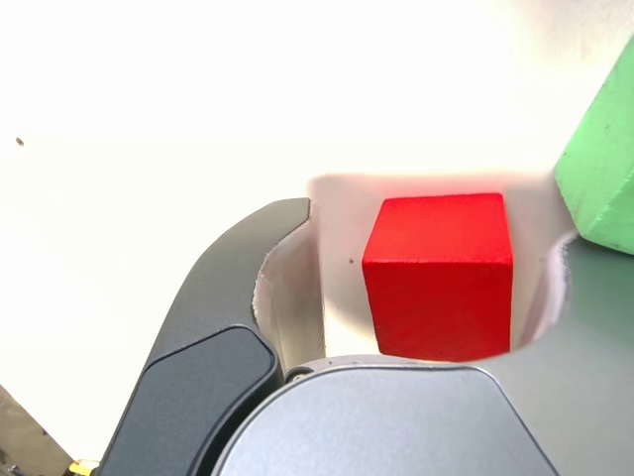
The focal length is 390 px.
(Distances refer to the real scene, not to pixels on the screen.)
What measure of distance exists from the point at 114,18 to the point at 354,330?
0.524 ft

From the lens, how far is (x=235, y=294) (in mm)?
80

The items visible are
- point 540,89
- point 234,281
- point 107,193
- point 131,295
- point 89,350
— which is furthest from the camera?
point 89,350

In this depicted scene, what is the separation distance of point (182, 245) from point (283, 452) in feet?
0.504

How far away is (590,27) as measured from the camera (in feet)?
0.315

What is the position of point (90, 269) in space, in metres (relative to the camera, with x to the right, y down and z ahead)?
(-0.132, 0.018, 0.228)

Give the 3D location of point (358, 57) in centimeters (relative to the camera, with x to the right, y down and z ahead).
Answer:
(1.3, -5.5, 11.7)

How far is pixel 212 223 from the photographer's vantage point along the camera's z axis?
6.92 inches

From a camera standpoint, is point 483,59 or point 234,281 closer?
point 234,281

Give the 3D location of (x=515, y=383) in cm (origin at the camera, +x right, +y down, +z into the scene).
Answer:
(3.0, 2.1, 5.7)

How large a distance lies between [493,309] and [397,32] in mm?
84

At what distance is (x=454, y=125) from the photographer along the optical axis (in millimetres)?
119

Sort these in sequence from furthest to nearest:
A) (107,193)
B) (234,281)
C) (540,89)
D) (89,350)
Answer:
(89,350) → (107,193) → (540,89) → (234,281)

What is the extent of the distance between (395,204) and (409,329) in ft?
0.142

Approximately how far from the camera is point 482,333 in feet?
0.377

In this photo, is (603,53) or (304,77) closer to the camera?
(603,53)

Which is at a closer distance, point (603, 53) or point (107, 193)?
point (603, 53)

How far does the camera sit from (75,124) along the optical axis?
0.169m

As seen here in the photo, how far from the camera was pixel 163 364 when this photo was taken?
0.069 metres

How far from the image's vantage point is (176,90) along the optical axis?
0.144 metres

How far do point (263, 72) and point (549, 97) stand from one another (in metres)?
0.087

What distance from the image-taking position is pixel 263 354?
0.068 m
